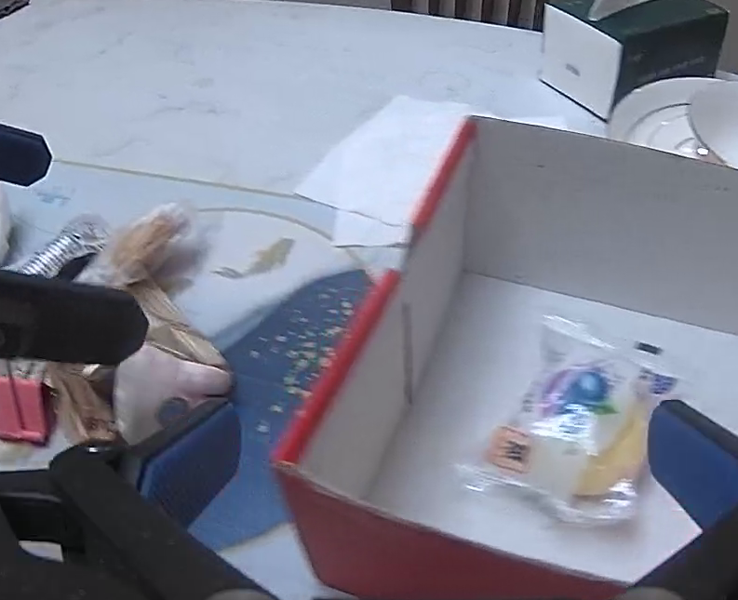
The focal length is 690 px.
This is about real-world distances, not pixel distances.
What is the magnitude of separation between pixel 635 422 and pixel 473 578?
0.117 meters

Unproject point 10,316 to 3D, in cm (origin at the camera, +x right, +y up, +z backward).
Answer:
(-7.1, -0.4, -12.4)

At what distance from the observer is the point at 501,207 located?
36.1 cm

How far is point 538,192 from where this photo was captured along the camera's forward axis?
0.346m

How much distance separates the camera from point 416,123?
51.2 cm

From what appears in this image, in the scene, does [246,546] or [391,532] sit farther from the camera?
[246,546]

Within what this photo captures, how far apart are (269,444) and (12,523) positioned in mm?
261

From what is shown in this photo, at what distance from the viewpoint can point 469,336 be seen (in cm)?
37.2

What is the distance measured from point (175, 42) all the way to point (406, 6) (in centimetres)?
75.2

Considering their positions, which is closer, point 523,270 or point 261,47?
point 523,270

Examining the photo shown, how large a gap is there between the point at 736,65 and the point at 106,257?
121.9 centimetres

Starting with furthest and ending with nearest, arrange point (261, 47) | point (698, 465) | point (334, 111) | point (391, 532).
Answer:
1. point (261, 47)
2. point (334, 111)
3. point (391, 532)
4. point (698, 465)

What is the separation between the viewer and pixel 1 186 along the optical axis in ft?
1.395

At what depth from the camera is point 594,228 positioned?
1.139ft

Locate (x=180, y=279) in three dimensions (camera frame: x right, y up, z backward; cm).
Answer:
(-11.7, 1.1, -41.7)

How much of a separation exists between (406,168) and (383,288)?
234mm

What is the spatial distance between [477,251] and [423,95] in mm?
210

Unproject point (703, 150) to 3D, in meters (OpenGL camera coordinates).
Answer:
(0.184, 0.082, -0.346)

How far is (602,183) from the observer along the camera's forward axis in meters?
0.327

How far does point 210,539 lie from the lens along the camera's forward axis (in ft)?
0.987

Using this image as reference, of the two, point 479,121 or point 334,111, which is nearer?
point 479,121

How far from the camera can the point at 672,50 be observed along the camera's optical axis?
0.489 metres

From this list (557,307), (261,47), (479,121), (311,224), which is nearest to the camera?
(479,121)
